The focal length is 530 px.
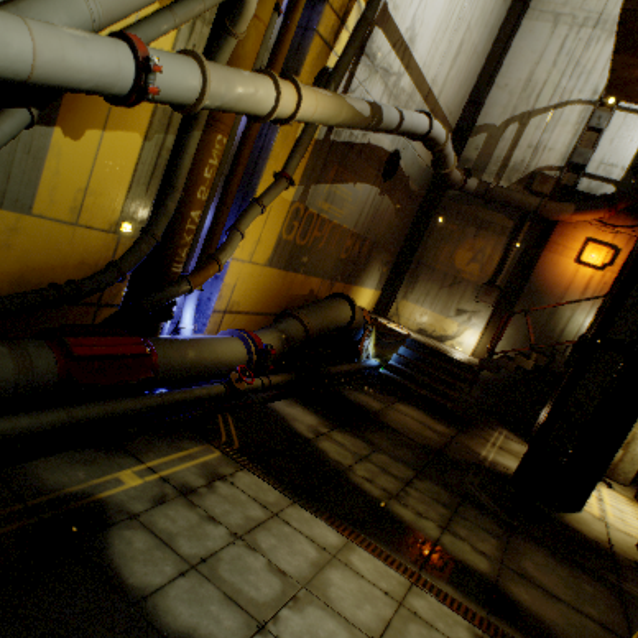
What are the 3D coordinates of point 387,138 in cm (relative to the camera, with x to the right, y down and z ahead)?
(155, -437, 1345)

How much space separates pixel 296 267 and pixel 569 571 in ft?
24.9

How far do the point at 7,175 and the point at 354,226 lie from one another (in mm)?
9662

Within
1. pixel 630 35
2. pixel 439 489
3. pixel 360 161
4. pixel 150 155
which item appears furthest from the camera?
pixel 360 161

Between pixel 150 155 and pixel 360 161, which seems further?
pixel 360 161

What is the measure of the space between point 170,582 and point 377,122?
27.1 ft

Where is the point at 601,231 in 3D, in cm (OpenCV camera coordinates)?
(772, -241, 1617)

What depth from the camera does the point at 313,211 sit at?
11.7 m

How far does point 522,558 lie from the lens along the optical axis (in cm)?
736

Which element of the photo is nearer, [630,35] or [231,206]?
[231,206]

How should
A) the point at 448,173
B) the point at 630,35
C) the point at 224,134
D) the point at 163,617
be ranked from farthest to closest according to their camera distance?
the point at 448,173 > the point at 630,35 > the point at 224,134 > the point at 163,617

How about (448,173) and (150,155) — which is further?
(448,173)

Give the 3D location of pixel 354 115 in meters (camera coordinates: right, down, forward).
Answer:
(0.50, -3.27, 8.86)

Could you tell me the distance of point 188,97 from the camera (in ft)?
18.2

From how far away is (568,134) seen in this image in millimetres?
16554

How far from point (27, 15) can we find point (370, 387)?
34.7 ft

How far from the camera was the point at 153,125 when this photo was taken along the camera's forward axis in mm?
6803

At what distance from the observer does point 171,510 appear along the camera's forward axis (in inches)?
193

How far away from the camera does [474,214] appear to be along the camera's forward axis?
57.2ft

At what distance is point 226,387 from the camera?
7.94 m

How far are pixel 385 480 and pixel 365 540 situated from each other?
1996 millimetres

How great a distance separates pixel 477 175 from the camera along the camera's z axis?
17.5 meters

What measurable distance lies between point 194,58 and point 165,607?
17.3ft
